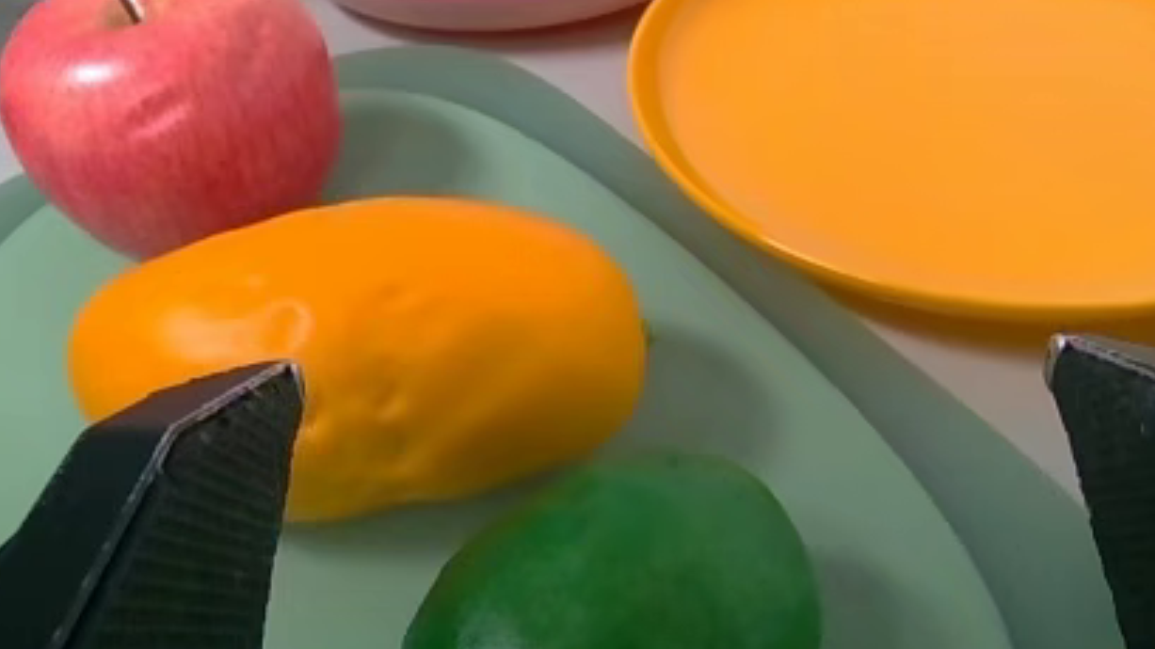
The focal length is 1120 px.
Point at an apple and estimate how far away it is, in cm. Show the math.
Pixel: (170, 80)
Edges: (14, 149), (325, 45)
Apparent size = √((325 − 14)² + (149 − 45)²) = 328 px
Actual size ≈ 7.3 cm
Distance = focal length × actual size ÷ apparent size = 1120 × 7.3 ÷ 328 = 24.9 cm
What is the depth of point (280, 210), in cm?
26.3
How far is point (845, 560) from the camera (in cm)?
20.5
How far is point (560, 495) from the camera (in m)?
0.17
